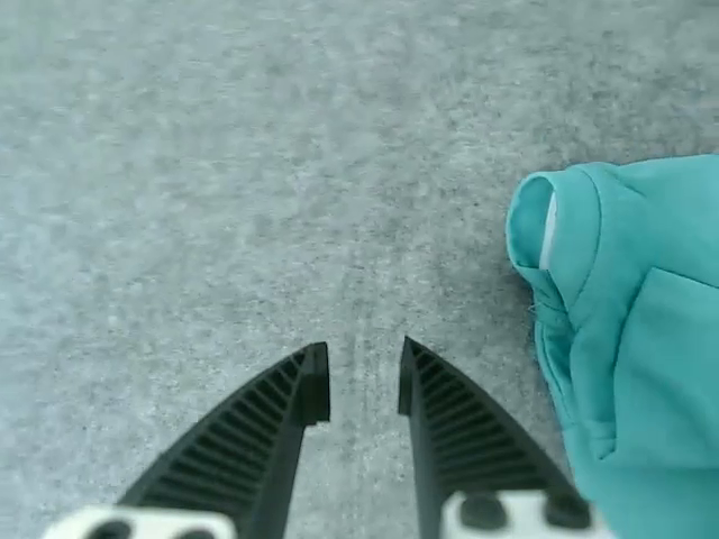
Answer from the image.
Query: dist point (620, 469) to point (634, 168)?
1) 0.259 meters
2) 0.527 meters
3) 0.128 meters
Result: 3
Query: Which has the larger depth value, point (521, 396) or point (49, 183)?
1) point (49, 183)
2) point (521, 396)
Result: 1
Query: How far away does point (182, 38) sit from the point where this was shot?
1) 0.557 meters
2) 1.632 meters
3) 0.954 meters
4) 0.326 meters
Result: 4
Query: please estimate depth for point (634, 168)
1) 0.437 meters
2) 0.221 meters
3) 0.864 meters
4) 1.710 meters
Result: 2
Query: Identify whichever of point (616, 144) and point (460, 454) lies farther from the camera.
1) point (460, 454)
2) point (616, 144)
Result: 2
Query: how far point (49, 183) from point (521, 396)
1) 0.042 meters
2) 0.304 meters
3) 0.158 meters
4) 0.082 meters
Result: 2
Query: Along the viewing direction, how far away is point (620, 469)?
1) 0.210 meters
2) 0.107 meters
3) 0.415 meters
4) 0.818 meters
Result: 1
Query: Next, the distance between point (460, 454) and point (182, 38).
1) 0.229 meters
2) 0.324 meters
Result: 2
